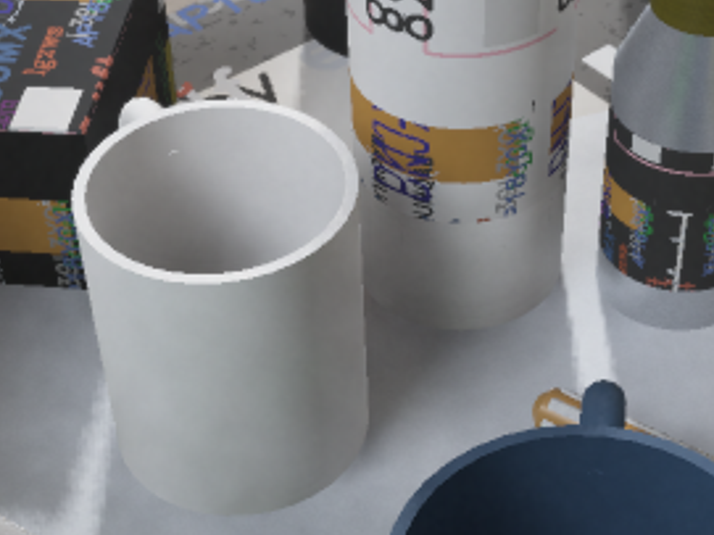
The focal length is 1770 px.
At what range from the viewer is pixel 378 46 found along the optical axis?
17.79 inches

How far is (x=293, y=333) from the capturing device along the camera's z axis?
0.420 m

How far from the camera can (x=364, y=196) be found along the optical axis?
1.622 ft

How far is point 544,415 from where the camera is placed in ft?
1.527

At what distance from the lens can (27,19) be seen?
20.57 inches
